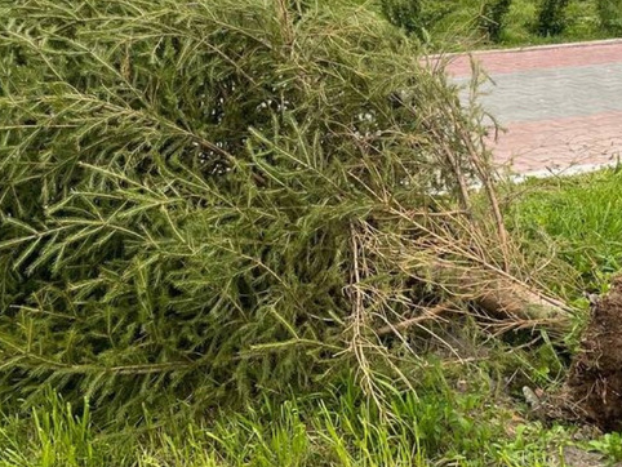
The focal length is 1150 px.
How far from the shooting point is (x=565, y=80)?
365 inches

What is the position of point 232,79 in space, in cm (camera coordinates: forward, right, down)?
(358, -25, -49)

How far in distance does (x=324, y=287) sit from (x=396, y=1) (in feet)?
24.4

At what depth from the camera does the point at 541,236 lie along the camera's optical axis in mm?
3981

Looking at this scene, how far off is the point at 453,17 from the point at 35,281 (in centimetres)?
860

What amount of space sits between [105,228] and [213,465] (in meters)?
0.73

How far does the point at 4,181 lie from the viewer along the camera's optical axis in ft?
11.2

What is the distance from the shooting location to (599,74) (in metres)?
9.53

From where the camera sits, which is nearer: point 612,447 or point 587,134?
point 612,447

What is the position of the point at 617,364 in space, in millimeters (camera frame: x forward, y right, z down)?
(3173, 833, 351)

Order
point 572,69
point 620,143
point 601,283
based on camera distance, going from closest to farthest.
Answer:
point 601,283
point 620,143
point 572,69

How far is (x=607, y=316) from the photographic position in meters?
3.18

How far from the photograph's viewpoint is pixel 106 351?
326 cm

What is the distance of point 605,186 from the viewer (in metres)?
5.38

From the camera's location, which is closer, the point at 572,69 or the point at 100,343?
the point at 100,343

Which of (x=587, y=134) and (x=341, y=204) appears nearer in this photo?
(x=341, y=204)

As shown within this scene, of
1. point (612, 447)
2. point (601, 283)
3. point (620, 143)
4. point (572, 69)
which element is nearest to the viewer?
point (612, 447)

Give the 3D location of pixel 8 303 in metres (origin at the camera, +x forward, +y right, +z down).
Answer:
(3.56, -0.92, 0.21)

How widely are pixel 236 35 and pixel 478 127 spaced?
0.83 m

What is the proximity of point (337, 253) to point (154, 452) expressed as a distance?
0.73 meters

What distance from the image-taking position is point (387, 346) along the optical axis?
11.1 ft

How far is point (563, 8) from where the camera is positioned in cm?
1172

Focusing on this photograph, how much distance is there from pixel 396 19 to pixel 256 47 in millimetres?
6750
